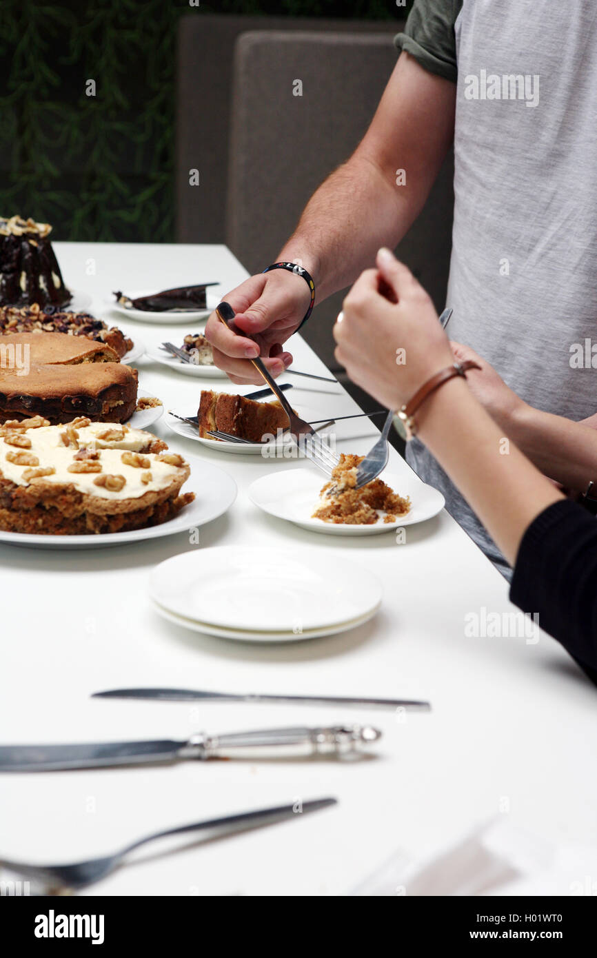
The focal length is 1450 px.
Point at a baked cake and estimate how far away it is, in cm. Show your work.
Position in the image: (358, 498)
Endpoints: (321, 491), (409, 508)
Apparent size = √((409 - 321)² + (508 - 491)²) = 90 px
Real size ≈ 7.6 cm
Distance = focal length · real size / apparent size = 1450 · 7.6 / 90 = 122.4 cm
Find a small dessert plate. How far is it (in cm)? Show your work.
Position in the image: (265, 589)
Endpoints: (149, 585), (380, 593)
Apparent size = √((380 - 149)² + (593 - 585)²) = 231 px
Real size ≈ 17.0 cm
Distance = focal length · real size / apparent size = 1450 · 17.0 / 231 = 106.7 cm
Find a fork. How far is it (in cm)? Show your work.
Position in the image: (381, 444)
Endpoints: (360, 486), (449, 309)
Apparent size = √((449 - 360)² + (486 - 309)²) = 198 px
Real size ≈ 17.1 cm
Distance = focal length · real size / apparent size = 1450 · 17.1 / 198 = 125.2 cm
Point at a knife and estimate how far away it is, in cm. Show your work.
Position in the image: (246, 697)
Endpoints: (94, 692), (430, 706)
Apparent size = √((430 - 94)² + (706 - 692)²) = 336 px
Real size ≈ 22.5 cm
Distance = focal length · real size / apparent size = 1450 · 22.5 / 336 = 97.1 cm
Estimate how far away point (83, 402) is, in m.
1.35
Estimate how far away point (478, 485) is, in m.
1.01
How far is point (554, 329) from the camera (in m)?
1.63
